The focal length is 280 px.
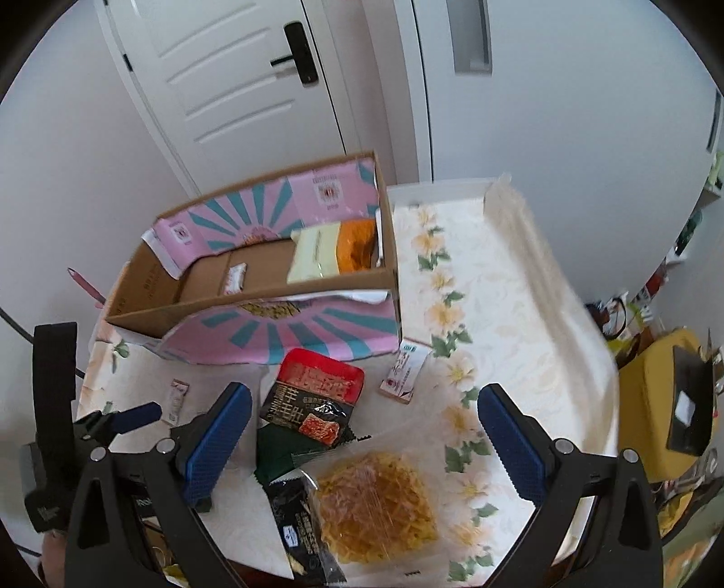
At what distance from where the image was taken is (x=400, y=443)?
0.200 meters

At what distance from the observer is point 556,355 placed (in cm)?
20.6

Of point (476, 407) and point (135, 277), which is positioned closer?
point (476, 407)

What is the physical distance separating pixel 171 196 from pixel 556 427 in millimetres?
1484

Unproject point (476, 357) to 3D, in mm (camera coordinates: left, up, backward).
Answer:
(-99, -42, -226)

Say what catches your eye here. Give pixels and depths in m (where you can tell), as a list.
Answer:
- clear noodle bag [375,502]
- small white sachet [235,277]: 0.329 m
- table [520,281]: 0.256 m
- pale yellow-and-orange bag [335,249]: 0.244 m
- red-and-black packet [312,398]: 0.210 m
- cardboard box [254,299]: 0.177 m

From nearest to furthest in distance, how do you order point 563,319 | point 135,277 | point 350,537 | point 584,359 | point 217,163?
point 350,537, point 584,359, point 563,319, point 135,277, point 217,163

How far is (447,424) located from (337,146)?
1.128 metres

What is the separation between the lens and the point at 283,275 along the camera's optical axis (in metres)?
0.319

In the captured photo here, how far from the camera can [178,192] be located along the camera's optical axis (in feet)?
3.426

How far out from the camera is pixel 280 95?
796 mm

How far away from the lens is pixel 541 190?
33.8 centimetres

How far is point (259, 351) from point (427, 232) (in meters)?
0.229

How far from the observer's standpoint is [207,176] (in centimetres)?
106.2

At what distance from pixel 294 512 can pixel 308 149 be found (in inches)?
47.12

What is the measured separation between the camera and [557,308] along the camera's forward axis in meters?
0.199

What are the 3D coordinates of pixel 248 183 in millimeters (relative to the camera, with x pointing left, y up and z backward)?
(131, 143, -277)

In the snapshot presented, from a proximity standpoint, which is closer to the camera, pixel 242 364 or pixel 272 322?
pixel 272 322
